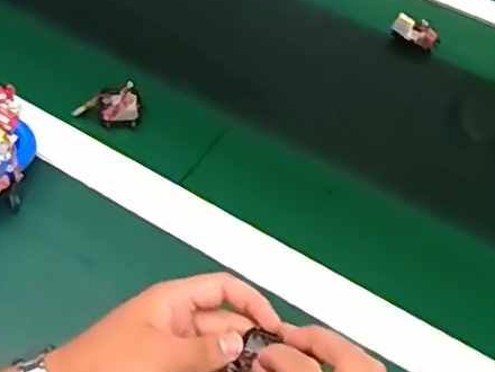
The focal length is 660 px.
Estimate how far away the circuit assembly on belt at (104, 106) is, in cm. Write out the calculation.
Edge pixels: (72, 116), (139, 92)
Real size ~ 6.4 cm
Apparent size = sqrt((139 - 72)**2 + (116 - 92)**2) = 71 px
Depth = focal length * real size / apparent size = 660 * 6.4 / 71 = 59.5 cm
